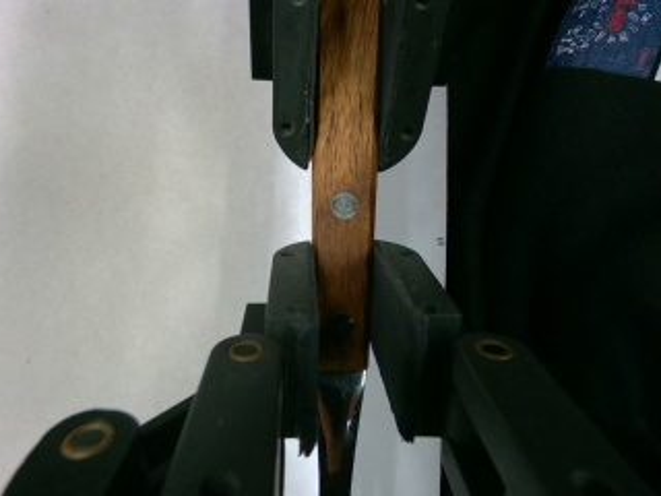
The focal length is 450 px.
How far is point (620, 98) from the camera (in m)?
0.19
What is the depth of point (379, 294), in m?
0.09
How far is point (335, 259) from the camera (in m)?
0.09
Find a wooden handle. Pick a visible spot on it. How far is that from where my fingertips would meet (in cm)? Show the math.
Where the fingertips would meet: at (343, 278), depth ≈ 11.4 cm
Wooden handle: at (345, 141), depth ≈ 8.6 cm
Ahead = object depth − fingertip depth = 8.6 − 11.4 = -2.8 cm
Right of the fingertips ≈ -0.2 cm
Down from the fingertips ≈ -2.8 cm
Total distance = √(ahead² + right² + down²) = √((-2.8)² + (-0.2)² + (-2.8)²) = 4.0 cm
